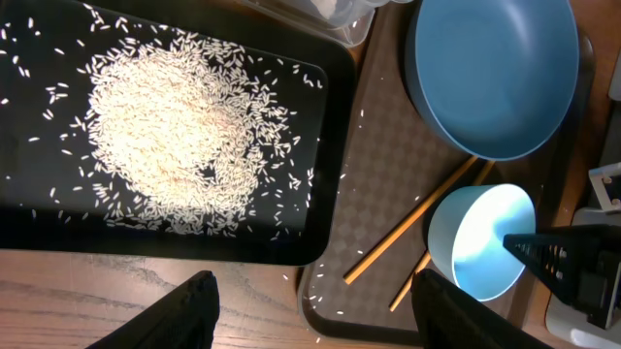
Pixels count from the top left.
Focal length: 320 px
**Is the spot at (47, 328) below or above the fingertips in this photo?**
Below.

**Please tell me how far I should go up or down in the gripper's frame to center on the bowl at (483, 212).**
Down: 116 millimeters.

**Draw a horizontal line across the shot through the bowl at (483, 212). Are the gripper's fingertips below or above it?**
Below.

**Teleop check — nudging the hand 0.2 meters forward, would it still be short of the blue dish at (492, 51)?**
Yep.

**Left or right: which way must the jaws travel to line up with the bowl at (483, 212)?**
Right.

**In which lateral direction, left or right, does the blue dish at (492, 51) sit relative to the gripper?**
Right.

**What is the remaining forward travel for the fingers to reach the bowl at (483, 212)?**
221 millimeters.

